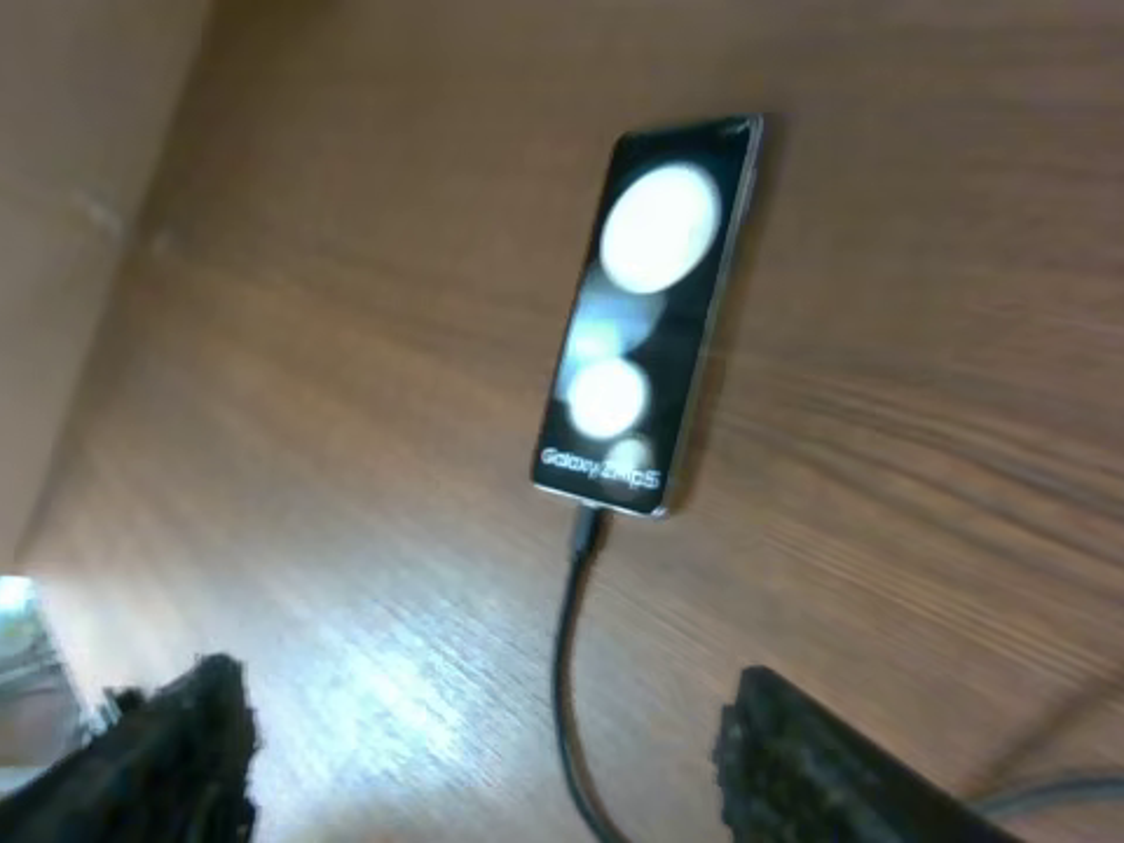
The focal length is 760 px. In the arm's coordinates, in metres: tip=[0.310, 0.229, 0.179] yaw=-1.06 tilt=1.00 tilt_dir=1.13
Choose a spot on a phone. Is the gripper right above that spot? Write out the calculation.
Phone: at (680, 174)
Where the gripper would land: (910, 688)
Gap right in the picture ≈ -0.056 m
Gap up in the picture ≈ 0.207 m
Picture right, in the arm's axes = (cos(yaw), sin(yaw)) = (cos(-1.06), sin(-1.06)) = (0.489, -0.872)
Picture up, in the arm's axes = (-sin(yaw), cos(yaw)) = (0.872, 0.489)
Move = gap right × picture right + gap up × picture up = -0.056 × (0.489, -0.872) + 0.207 × (0.872, 0.489) = (0.153, 0.150) m
New position = tip + move = (0.310, 0.229) + (0.153, 0.150) = (0.463, 0.379) m
Length of the move = √(0.153² + 0.150²) = 0.214 m
Lined up (within 0.02 m)? 0.214 ≥ 0.02, so no
